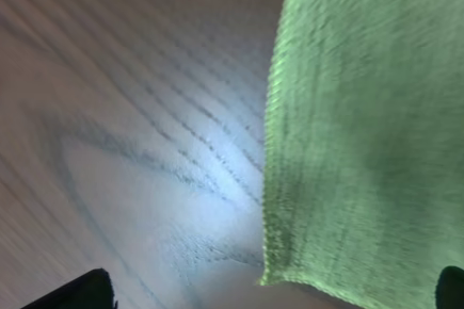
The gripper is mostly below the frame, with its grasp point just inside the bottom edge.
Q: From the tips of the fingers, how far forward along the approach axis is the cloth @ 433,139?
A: About 0.043 meters.
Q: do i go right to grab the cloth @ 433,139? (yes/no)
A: Yes
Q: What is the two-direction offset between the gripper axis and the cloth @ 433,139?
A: Right by 0.057 meters, up by 0.030 meters.
